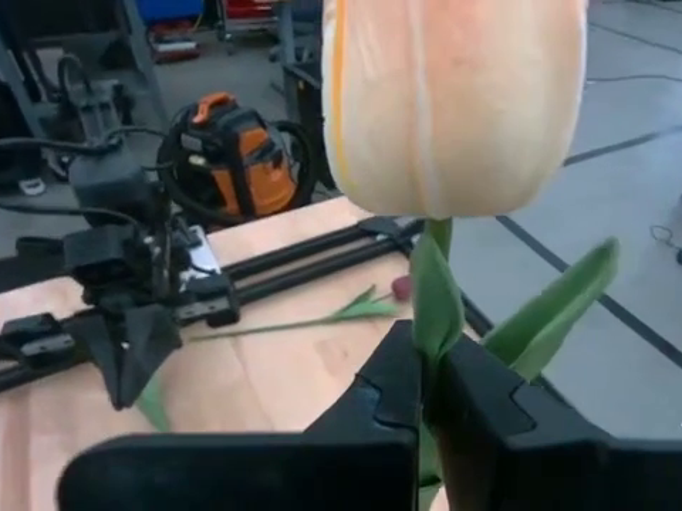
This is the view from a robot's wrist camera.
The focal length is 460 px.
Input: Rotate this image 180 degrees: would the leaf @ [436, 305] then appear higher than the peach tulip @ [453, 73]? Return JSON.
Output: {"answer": "yes"}
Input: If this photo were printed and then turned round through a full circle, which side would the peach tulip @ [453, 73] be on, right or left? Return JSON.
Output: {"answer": "right"}
